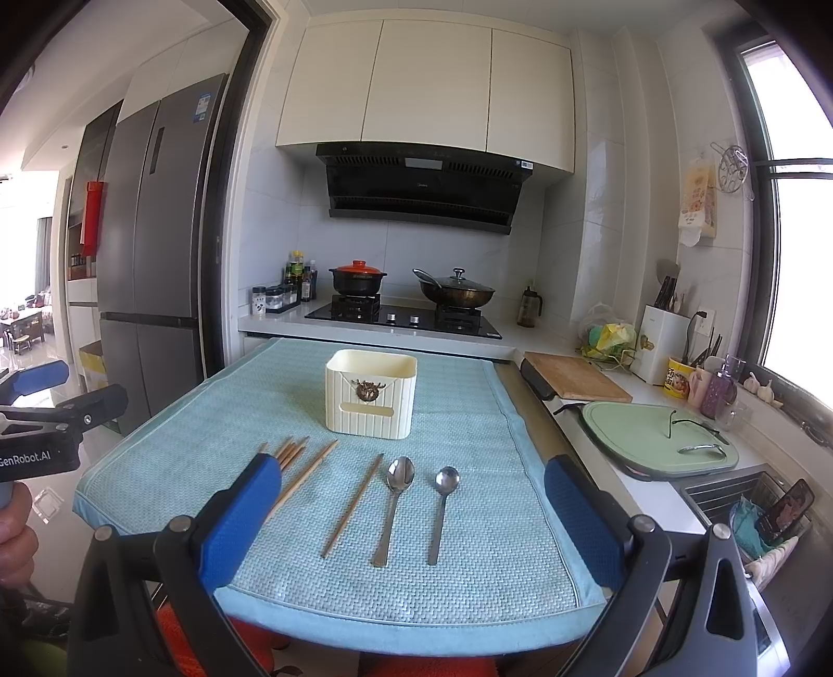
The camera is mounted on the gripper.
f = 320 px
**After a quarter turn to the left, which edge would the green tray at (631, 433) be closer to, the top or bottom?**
top

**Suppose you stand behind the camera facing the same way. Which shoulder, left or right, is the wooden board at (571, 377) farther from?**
left

